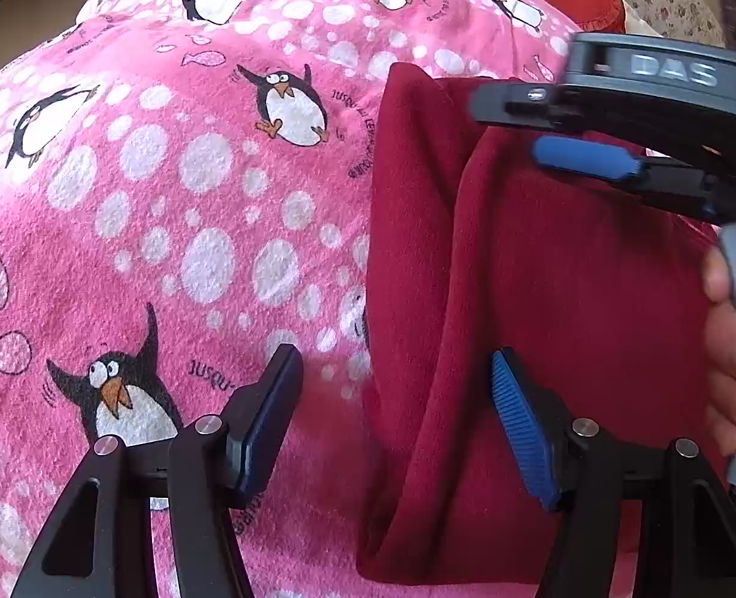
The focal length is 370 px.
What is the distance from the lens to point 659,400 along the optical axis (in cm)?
13.1

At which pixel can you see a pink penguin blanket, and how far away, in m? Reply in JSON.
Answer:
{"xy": [158, 209], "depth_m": 0.108}

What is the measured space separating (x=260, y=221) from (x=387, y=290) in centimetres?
5.0

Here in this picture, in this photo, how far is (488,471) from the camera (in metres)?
0.11

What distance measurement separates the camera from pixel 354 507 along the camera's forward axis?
0.11 m

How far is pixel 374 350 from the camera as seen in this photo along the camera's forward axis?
12.7 cm

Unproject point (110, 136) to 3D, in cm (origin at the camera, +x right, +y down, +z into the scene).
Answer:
(-9.5, -5.5, 10.1)

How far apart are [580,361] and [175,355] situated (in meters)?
0.14

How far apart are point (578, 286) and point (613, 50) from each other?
10.1 cm

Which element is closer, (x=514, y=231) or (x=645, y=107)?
(x=645, y=107)

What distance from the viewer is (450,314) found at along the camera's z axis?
0.380 ft

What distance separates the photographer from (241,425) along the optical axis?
0.259 ft

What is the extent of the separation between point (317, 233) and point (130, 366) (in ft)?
0.26

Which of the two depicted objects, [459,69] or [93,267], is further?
[459,69]

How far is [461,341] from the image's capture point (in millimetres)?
112

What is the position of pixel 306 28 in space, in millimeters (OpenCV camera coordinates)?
(-37, -146, 162)

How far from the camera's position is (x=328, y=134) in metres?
0.15

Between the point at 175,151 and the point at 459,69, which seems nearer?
the point at 175,151
